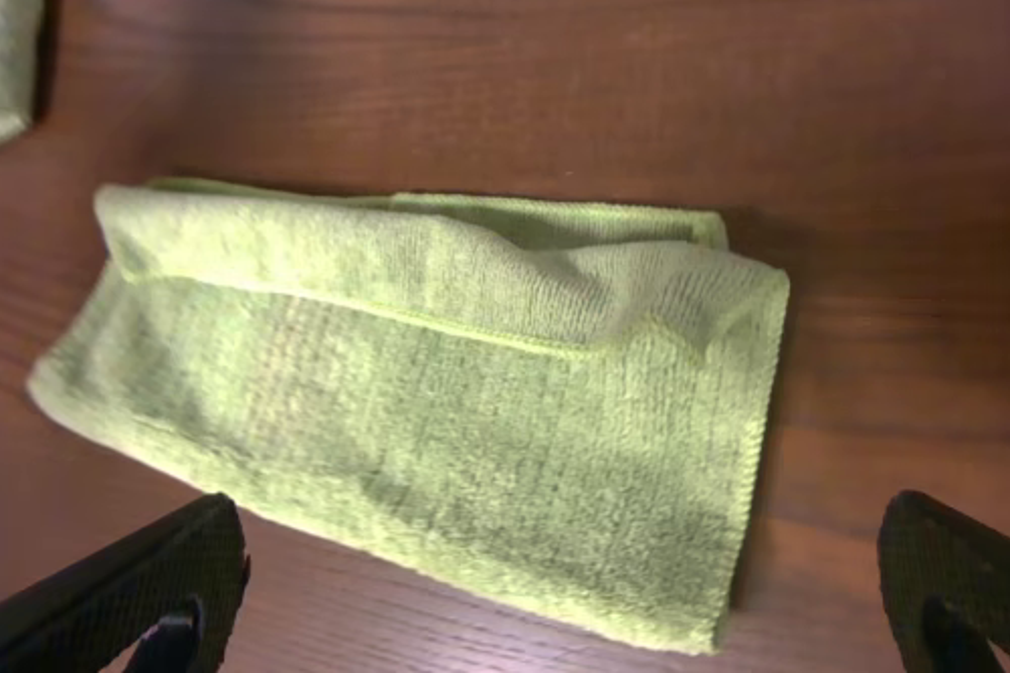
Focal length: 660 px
need width of the green cloth at pixel 457,372
Use inches. -> 5.2 in.
